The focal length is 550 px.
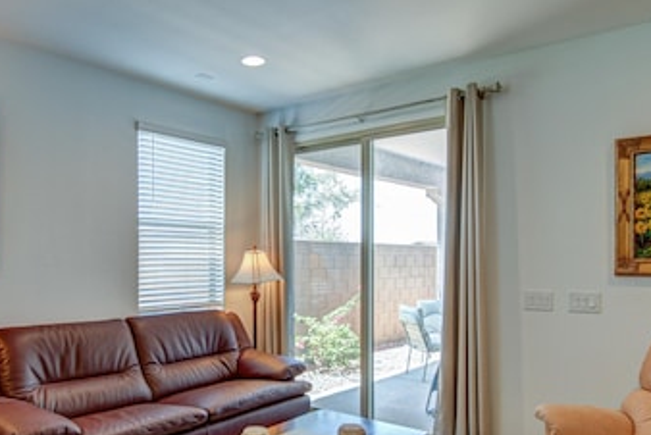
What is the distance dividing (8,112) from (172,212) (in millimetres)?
1403

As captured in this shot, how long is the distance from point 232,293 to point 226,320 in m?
0.55

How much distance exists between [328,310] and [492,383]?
5.08ft

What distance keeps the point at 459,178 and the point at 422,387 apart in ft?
5.42

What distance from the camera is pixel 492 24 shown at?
3.44 meters

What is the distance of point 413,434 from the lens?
2.79m

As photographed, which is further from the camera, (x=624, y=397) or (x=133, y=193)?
(x=133, y=193)

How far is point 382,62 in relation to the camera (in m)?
4.07

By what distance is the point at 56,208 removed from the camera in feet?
12.0

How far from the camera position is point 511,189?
3858 millimetres

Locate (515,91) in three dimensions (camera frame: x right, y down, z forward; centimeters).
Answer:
(125, -83, 389)

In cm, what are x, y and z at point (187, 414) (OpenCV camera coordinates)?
(-81, 115, 308)

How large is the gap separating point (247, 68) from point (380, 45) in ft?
3.20

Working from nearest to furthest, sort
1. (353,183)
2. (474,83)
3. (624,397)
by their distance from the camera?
(624,397) → (474,83) → (353,183)

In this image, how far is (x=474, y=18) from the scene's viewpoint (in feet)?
11.0

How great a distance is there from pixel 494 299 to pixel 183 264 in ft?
7.99

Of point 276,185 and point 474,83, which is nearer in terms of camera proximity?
point 474,83

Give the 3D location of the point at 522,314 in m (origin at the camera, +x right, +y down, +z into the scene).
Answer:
(1.31, 0.66, 3.75)

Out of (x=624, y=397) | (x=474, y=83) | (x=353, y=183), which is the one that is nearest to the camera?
(x=624, y=397)

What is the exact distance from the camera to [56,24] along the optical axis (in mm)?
3248

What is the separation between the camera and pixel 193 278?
4598 millimetres

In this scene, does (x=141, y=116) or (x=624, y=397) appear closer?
(x=624, y=397)

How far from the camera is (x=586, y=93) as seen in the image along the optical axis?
3.65m
